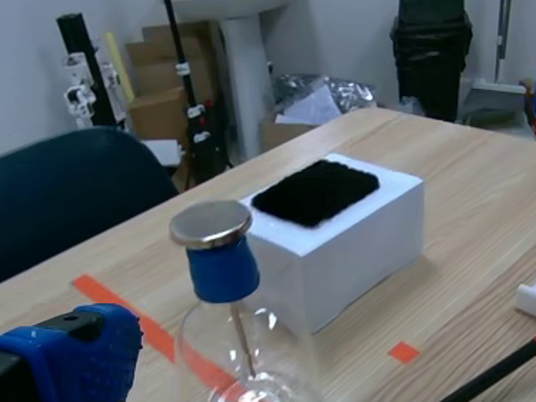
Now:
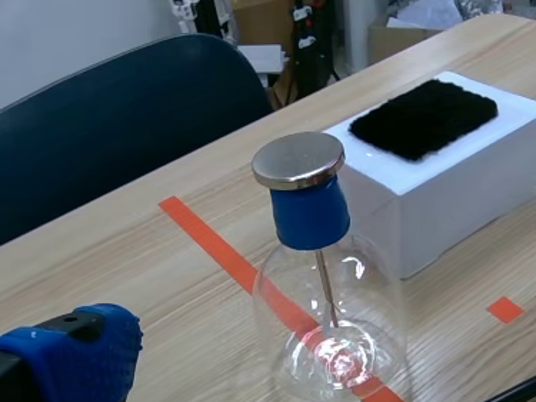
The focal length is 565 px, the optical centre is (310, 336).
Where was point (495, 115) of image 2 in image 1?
[377, 186]
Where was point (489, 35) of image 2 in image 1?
[366, 125]
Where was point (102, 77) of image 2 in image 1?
[6, 167]
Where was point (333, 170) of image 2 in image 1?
[242, 231]
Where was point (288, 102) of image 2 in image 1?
[187, 188]
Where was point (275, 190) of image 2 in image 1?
[191, 250]
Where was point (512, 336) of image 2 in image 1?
[412, 374]
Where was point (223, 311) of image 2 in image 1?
[143, 376]
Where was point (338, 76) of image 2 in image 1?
[233, 165]
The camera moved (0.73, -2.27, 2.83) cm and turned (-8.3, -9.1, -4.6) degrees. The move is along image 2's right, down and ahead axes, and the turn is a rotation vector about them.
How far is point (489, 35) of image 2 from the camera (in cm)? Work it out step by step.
In image 1: (366, 125)
Lens distortion: small
Without the rotation = (366, 125) rotated by (8.3, 9.1, 4.6) degrees = (488, 26)
Parallax in y = 26 - 35 = -9 px, too small to triangulate
Depth ≈ 71.5 cm
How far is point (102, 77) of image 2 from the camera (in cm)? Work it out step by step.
In image 1: (6, 167)
Lens distortion: small
Without the rotation = (6, 167) rotated by (8.3, 9.1, 4.6) degrees = (117, 68)
Parallax in x = 117 - 102 = 15 px
Pixels from centre = 117 - 310 = -193 px
Depth = (focal length * move right - pixels from centre * move ahead) / parallax = (565 * 0.73 - (-193) * 2.83) / 15 = (412.45 - (-546.19)) / 15 = 958.64 / 15 = 63.9 cm
